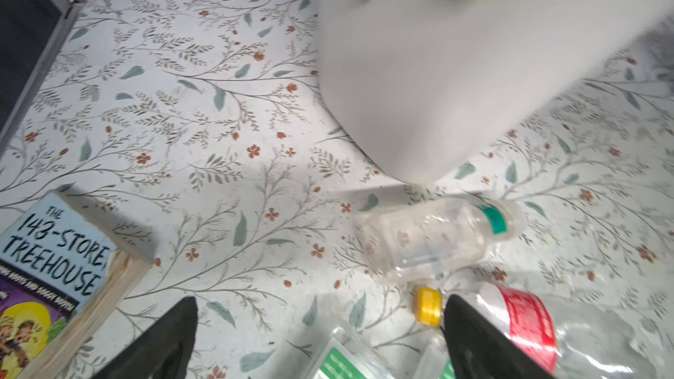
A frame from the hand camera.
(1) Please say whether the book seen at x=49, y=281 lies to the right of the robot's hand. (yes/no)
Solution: No
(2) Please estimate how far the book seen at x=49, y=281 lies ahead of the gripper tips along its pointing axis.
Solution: 92mm
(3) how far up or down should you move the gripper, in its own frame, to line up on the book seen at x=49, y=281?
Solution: Down by 90mm
